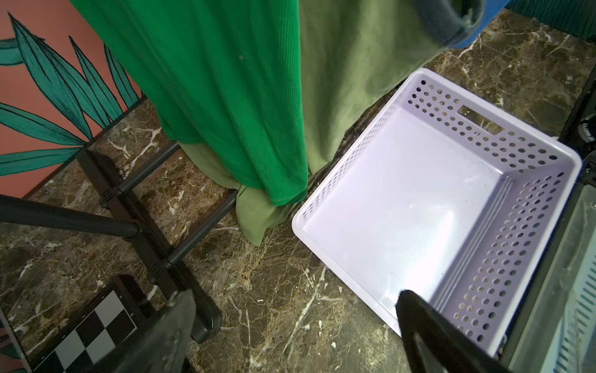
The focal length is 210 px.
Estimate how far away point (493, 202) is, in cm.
35.3
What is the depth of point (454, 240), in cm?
33.9
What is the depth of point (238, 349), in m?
0.308
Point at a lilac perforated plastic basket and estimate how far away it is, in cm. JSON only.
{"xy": [484, 136], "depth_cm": 35.4}
